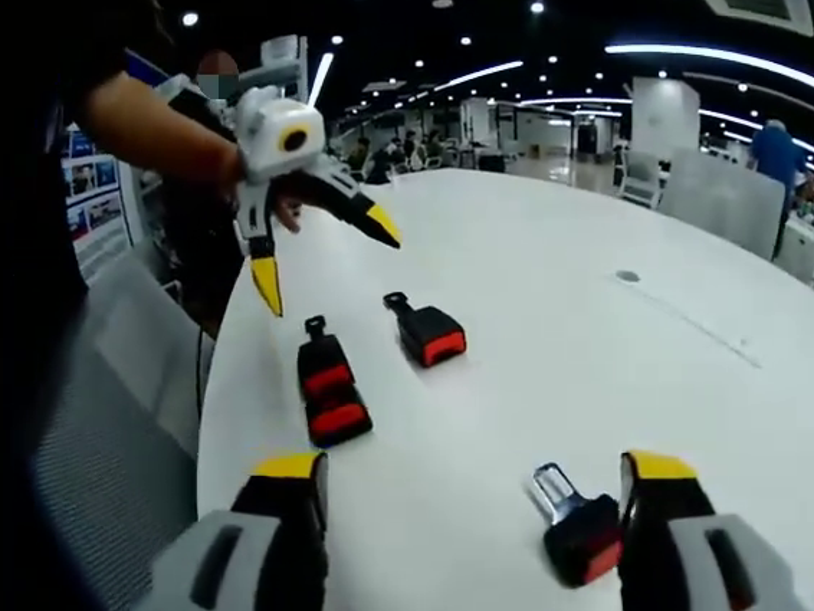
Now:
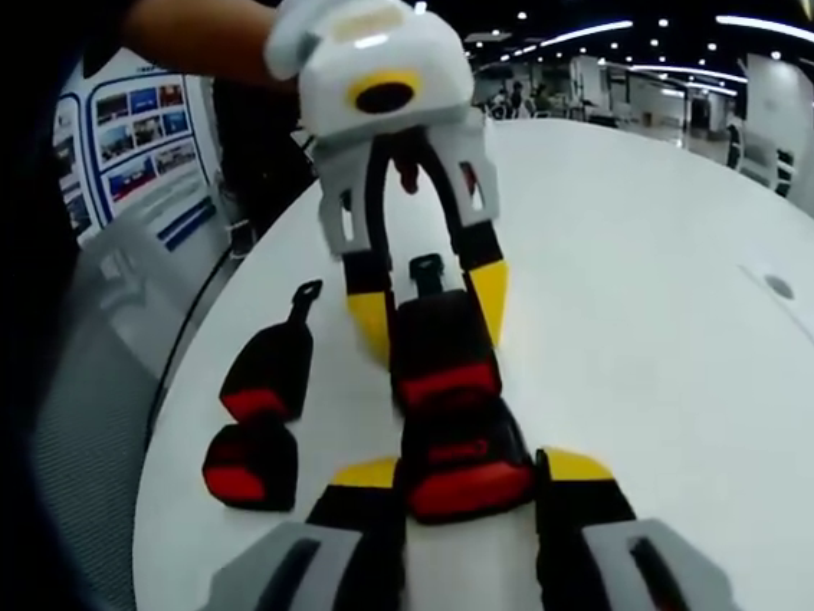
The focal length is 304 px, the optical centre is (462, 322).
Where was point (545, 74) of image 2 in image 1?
[436, 118]
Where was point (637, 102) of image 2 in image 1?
[525, 137]
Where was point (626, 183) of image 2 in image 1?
[512, 224]
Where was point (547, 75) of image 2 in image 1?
[438, 119]
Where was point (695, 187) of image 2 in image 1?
[567, 217]
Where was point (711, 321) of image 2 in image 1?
[571, 298]
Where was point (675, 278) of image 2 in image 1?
[547, 281]
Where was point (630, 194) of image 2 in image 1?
[516, 233]
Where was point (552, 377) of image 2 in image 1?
[486, 335]
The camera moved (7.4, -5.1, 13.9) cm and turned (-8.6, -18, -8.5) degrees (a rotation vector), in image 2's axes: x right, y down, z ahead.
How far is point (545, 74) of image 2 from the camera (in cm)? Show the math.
Match in image 1: (436, 118)
Lens distortion: too large to triangulate
Depth by eye ≈ 427.1 cm
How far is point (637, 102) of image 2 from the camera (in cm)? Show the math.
Match in image 1: (525, 137)
Lens distortion: too large to triangulate
Depth by eye ≈ 393.8 cm
